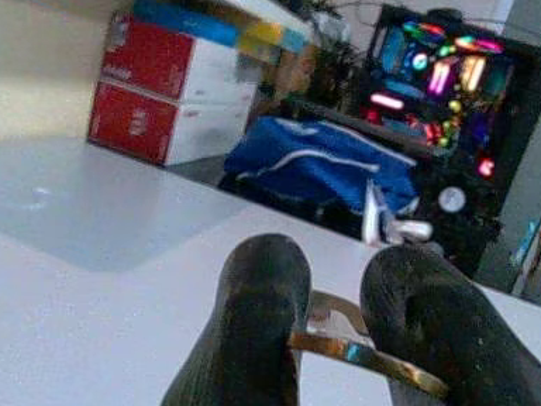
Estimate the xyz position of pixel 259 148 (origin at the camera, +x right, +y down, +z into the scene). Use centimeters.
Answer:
(-1.6, -8.6, 91.7)

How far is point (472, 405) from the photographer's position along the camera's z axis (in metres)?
0.06

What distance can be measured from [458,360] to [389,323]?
18mm

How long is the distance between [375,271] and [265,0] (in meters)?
0.94

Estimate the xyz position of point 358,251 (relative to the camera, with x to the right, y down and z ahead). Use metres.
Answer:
(0.119, 0.066, 0.759)

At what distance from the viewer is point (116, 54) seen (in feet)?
2.98

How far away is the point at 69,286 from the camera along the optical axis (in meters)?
0.44

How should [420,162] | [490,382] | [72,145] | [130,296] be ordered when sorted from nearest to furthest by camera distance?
[490,382] → [130,296] → [72,145] → [420,162]

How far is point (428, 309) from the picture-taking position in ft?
0.25

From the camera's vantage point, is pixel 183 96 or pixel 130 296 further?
pixel 183 96

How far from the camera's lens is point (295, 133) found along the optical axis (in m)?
0.91

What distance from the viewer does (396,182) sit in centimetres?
94.0

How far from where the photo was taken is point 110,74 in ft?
3.00

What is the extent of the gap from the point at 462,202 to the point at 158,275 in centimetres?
71.0

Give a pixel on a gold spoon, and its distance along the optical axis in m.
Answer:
(365, 355), 0.065 m

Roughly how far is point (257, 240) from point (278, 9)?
99.6 cm

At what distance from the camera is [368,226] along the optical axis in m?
0.83

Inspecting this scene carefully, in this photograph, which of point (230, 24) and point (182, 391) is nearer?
point (182, 391)
